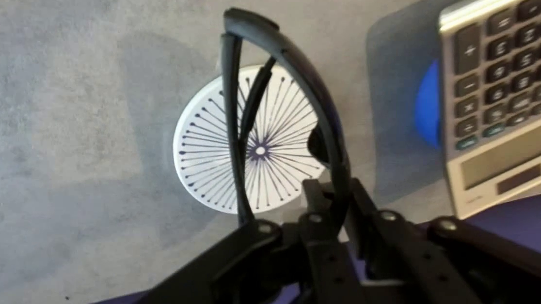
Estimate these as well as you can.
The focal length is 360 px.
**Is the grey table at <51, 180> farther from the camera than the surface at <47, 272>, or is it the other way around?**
surface at <47, 272>

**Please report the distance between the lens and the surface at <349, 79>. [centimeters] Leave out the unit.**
22.5

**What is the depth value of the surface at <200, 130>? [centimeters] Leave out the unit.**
20.8

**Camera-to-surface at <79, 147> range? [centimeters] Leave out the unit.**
19.8

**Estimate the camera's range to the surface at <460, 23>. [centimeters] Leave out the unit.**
18.3

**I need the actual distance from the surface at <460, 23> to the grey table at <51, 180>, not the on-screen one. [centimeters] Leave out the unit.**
23.7

